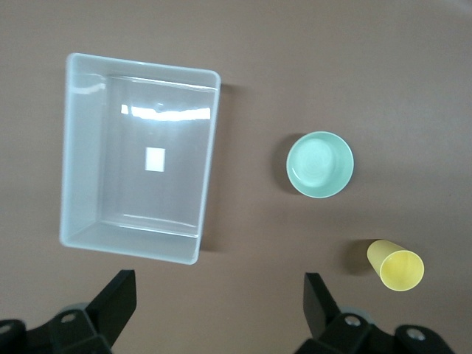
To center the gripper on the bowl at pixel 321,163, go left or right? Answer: Confirmed: right.
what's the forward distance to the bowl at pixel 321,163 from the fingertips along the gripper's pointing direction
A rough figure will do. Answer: Looks like 0.40 metres.
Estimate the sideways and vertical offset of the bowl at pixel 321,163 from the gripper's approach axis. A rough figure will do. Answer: The gripper should go 0.17 metres right and 0.06 metres up.
